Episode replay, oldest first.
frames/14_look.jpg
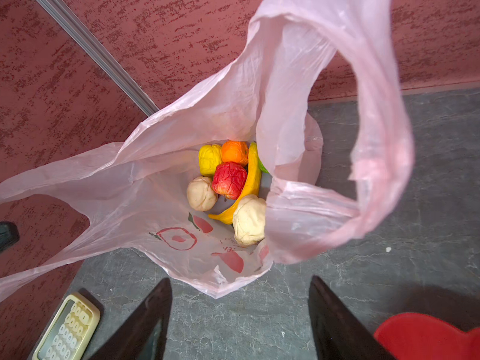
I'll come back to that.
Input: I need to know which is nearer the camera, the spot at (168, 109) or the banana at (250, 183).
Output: The spot at (168, 109).
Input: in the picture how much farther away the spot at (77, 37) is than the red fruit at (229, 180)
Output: 16.8 cm.
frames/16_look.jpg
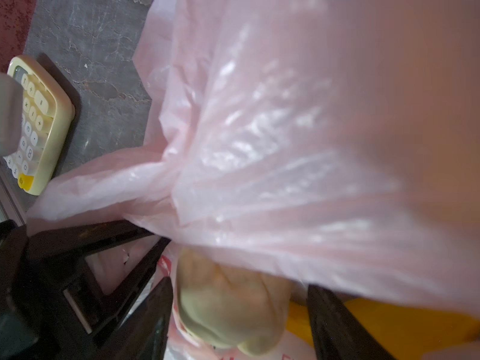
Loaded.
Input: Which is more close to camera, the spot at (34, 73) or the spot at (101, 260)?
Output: The spot at (101, 260).
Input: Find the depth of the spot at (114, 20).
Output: 20.0 cm.
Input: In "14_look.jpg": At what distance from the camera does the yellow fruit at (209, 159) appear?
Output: 39.0 cm.
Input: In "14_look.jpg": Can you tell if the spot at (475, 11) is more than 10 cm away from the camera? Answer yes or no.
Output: Yes.
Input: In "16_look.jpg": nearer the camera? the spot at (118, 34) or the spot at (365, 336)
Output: The spot at (365, 336).
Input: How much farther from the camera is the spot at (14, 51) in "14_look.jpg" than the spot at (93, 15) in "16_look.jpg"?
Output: 22.1 cm.
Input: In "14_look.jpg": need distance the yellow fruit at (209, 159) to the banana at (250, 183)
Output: 9.9 cm.
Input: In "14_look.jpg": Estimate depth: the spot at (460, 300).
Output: 23.6 cm.
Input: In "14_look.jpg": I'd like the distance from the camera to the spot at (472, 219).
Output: 26.3 cm.
